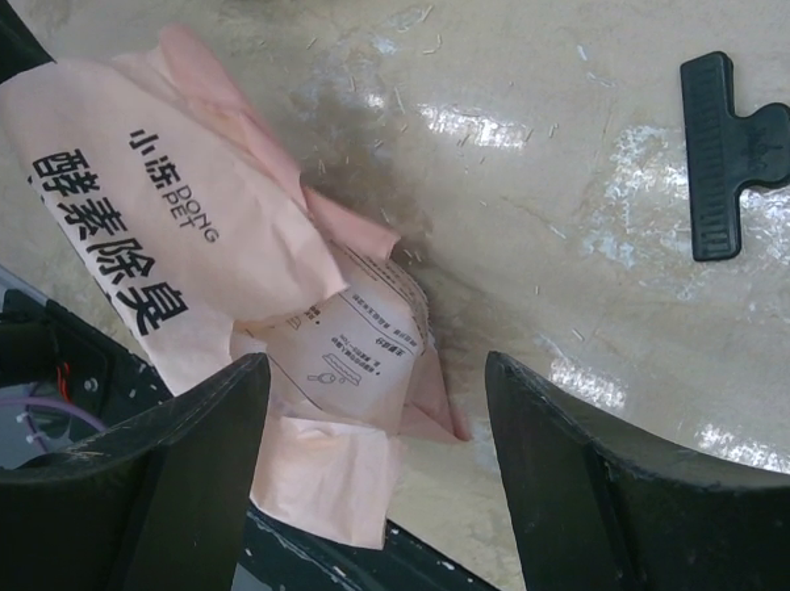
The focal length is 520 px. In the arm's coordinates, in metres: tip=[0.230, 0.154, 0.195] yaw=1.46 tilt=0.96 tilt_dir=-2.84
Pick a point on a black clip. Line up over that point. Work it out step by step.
Black clip: pixel (735, 153)
Going straight down, the gripper lands at: (532, 322)
Error right in the picture ≈ 0.100 m
Error up in the picture ≈ 0.085 m
Picture right, in the arm's axes = (cos(yaw), sin(yaw)) = (cos(1.46), sin(1.46)) = (0.111, 0.994)
Picture up, in the arm's axes = (-sin(yaw), cos(yaw)) = (-0.994, 0.111)
Move = error right · picture right + error up · picture up = 0.100 · (0.111, 0.994) + 0.085 · (-0.994, 0.111) = (-0.073, 0.109) m
Goal = tip + move = (0.230, 0.154) + (-0.073, 0.109) = (0.157, 0.263) m
Length of the move = √((-0.073)² + 0.109²) = 0.131 m
Lined up before moving (within 0.02 m)? 0.131 ≥ 0.02, so no
